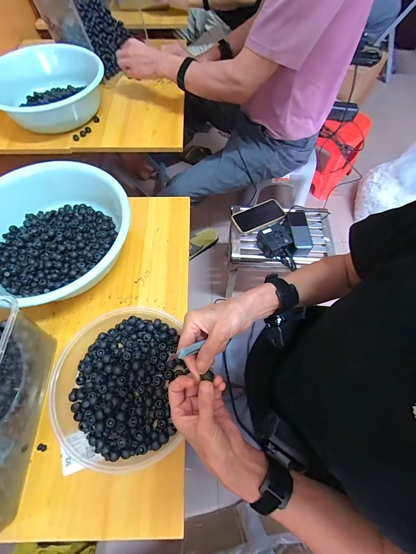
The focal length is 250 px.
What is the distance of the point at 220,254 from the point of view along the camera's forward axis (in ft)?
3.684

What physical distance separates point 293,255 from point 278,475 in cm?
55.0

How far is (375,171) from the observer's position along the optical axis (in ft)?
3.759

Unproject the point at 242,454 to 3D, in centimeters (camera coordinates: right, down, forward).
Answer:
(4.2, 21.3, 30.0)

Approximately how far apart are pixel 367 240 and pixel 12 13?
1381 millimetres

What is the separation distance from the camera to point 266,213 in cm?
81.9

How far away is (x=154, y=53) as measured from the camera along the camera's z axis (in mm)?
659

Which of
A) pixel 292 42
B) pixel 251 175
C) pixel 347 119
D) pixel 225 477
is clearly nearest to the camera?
pixel 225 477

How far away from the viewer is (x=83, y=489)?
1.233ft

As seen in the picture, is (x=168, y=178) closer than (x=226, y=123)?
No

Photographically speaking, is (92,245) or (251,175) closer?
(92,245)

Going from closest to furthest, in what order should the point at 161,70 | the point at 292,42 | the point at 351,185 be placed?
1. the point at 292,42
2. the point at 161,70
3. the point at 351,185

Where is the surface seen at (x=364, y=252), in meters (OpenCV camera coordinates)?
(0.207, -0.033, 0.332)

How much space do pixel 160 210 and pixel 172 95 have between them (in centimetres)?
47.8

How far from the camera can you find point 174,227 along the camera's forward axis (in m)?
0.560

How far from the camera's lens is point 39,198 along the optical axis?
0.533 m

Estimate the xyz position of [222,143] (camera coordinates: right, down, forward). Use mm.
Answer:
(86, -816, 1526)

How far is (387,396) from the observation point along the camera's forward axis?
1.050 ft

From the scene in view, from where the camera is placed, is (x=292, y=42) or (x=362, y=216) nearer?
(x=292, y=42)

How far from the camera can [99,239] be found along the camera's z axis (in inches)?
20.61

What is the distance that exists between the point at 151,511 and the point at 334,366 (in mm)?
331

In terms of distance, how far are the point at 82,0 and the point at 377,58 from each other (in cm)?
135.3

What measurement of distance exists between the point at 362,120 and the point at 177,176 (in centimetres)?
85.9
